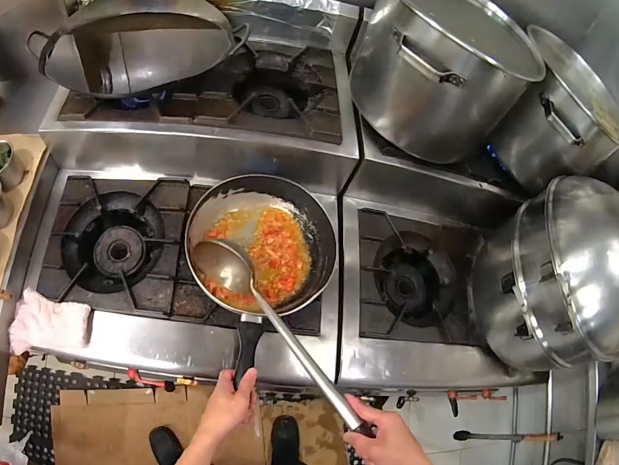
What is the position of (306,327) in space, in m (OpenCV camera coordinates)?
(-0.003, 0.190, 0.732)

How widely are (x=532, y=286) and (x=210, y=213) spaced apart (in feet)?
2.18

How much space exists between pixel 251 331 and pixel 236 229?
0.762 ft

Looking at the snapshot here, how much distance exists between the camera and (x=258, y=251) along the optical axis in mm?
736

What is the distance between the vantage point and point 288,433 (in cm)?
123.9

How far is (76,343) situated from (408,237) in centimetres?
78.2

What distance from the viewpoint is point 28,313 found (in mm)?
555

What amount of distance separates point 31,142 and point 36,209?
165 millimetres

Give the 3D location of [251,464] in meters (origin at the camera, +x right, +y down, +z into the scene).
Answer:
(-0.173, 0.833, 1.131)

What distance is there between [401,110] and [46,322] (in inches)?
32.86

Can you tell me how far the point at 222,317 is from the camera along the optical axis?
67.6 cm

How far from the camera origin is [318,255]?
0.75 metres

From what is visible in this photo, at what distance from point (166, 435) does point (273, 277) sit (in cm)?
85.2

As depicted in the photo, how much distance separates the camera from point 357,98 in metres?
0.78

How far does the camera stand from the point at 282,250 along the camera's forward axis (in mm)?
744

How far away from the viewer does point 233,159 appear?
834mm

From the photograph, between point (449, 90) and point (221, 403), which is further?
point (449, 90)

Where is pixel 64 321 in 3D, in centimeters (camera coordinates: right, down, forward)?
(-46.3, 16.5, 57.5)

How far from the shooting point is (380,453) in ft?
1.31
